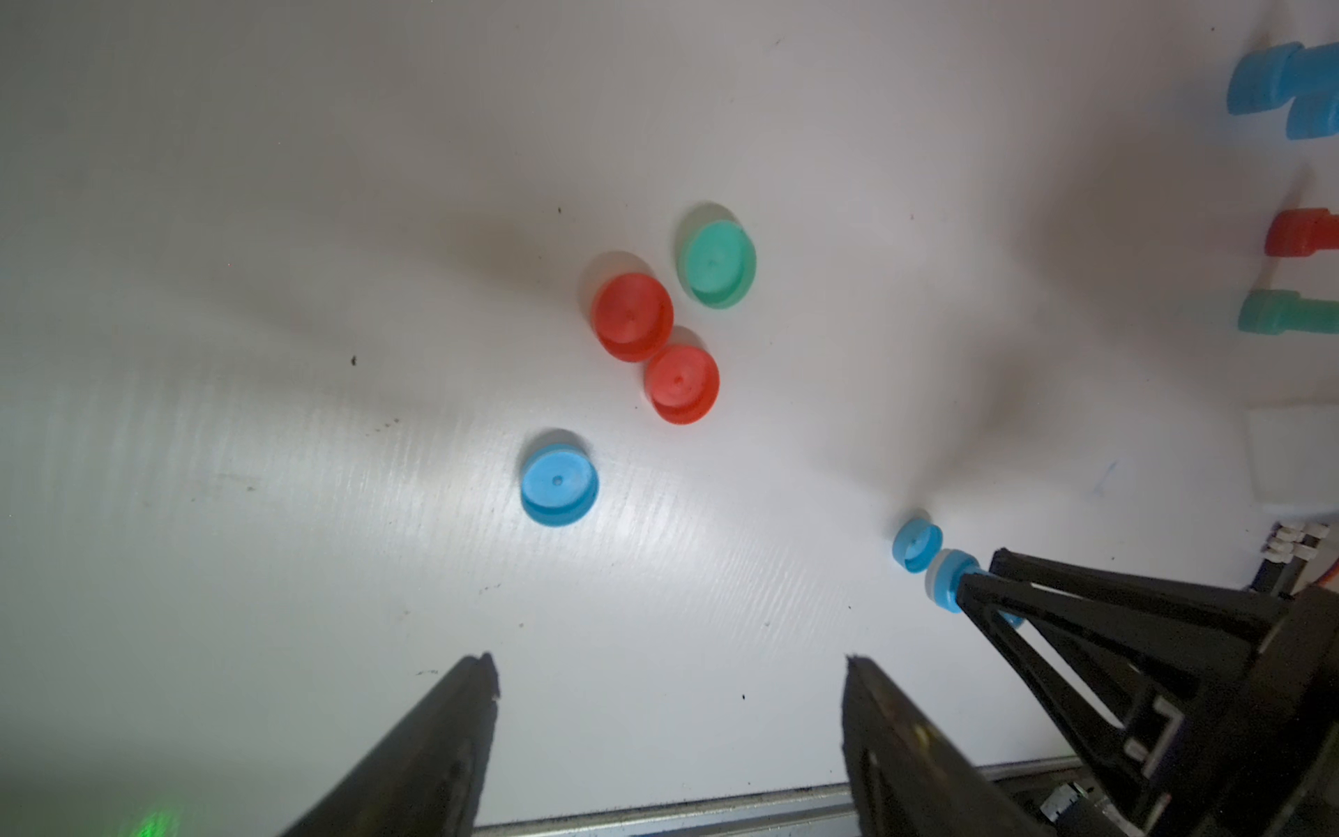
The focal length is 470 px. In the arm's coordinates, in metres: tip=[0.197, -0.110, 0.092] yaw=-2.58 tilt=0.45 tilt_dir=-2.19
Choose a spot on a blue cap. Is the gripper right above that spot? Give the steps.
Blue cap: pixel (558, 485)
Going straight down, the gripper lands at: (575, 508)
Gap right in the picture ≈ -0.004 m
Gap up in the picture ≈ 0.008 m
Picture right, in the arm's axes = (cos(yaw), sin(yaw)) = (cos(-2.58), sin(-2.58)) = (-0.846, -0.533)
Picture up, in the arm's axes = (-sin(yaw), cos(yaw)) = (0.533, -0.846)
Move = gap right · picture right + gap up · picture up = -0.004 · (-0.846, -0.533) + 0.008 · (0.533, -0.846) = (0.008, -0.005) m
Goal = tip + move = (0.197, -0.110) + (0.008, -0.005) = (0.205, -0.115) m
Length of the move = √(0.008² + (-0.005)²) = 0.009 m
Lined up (within 0.02 m)? 0.009 < 0.02, so yes
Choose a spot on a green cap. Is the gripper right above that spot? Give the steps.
Green cap: pixel (717, 264)
Going straight down, the gripper lands at: (575, 508)
Gap right in the picture ≈ 0.054 m
Gap up in the picture ≈ 0.076 m
Picture right, in the arm's axes = (cos(yaw), sin(yaw)) = (cos(-2.58), sin(-2.58)) = (-0.846, -0.533)
Picture up, in the arm's axes = (-sin(yaw), cos(yaw)) = (0.533, -0.846)
Move = gap right · picture right + gap up · picture up = 0.054 · (-0.846, -0.533) + 0.076 · (0.533, -0.846) = (-0.005, -0.093) m
Goal = tip + move = (0.197, -0.110) + (-0.005, -0.093) = (0.192, -0.203) m
Length of the move = √((-0.005)² + (-0.093)²) = 0.093 m
Lined up (within 0.02 m)? 0.093 ≥ 0.02, so no
